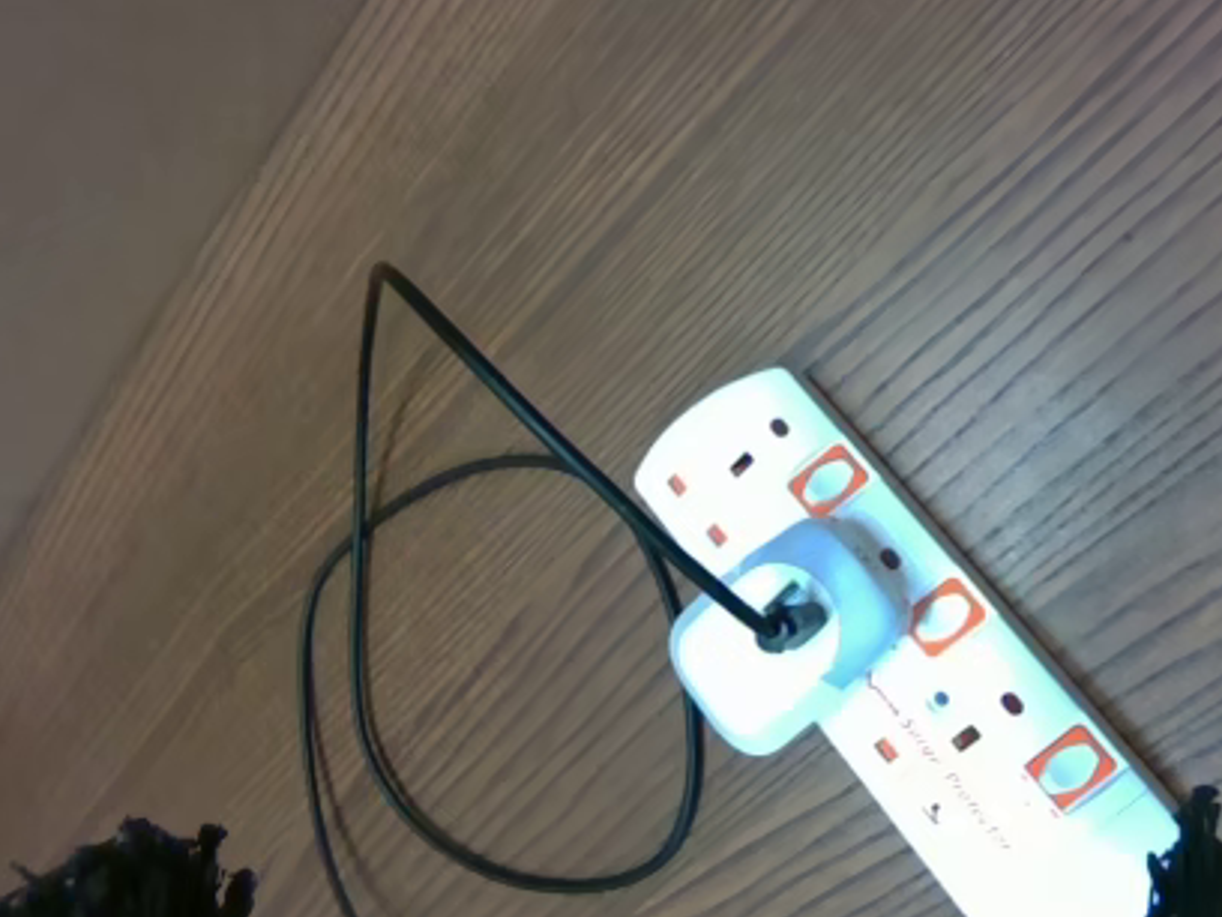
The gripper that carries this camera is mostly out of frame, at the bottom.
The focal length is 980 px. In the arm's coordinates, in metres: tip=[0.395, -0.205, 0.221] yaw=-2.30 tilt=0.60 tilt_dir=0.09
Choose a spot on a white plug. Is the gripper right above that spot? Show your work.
White plug: at (744, 690)
Going straight down, the gripper lands at: (1020, 622)
Error right in the picture ~ -0.070 m
Error up in the picture ~ -0.019 m
Picture right, in the arm's axes = (cos(yaw), sin(yaw)) = (cos(-2.30), sin(-2.30)) = (-0.666, -0.746)
Picture up, in the arm's axes = (-sin(yaw), cos(yaw)) = (0.746, -0.666)
Move = error right * picture right + error up * picture up = -0.070 * (-0.666, -0.746) + (-0.019) * (0.746, -0.666) = (0.032, 0.065) m
New position = tip + move = (0.395, -0.205) + (0.032, 0.065) = (0.427, -0.140) m
Length of the move = sqrt(0.032**2 + 0.065**2) = 0.072 m
Lined up (within 0.02 m)? 0.072 >= 0.02, so no
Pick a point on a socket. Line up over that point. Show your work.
Socket: at (941, 711)
Going straight down, the gripper lands at: (1020, 622)
Error right in the picture ~ -0.021 m
Error up in the picture ~ -0.026 m
Picture right, in the arm's axes = (cos(yaw), sin(yaw)) = (cos(-2.30), sin(-2.30)) = (-0.666, -0.746)
Picture up, in the arm's axes = (-sin(yaw), cos(yaw)) = (0.746, -0.666)
Move = error right * picture right + error up * picture up = -0.021 * (-0.666, -0.746) + (-0.026) * (0.746, -0.666) = (-0.005, 0.033) m
New position = tip + move = (0.395, -0.205) + (-0.005, 0.033) = (0.390, -0.172) m
Length of the move = sqrt((-0.005)**2 + 0.033**2) = 0.033 m
Already lined up (within 0.02 m)? 0.033 >= 0.02, so no
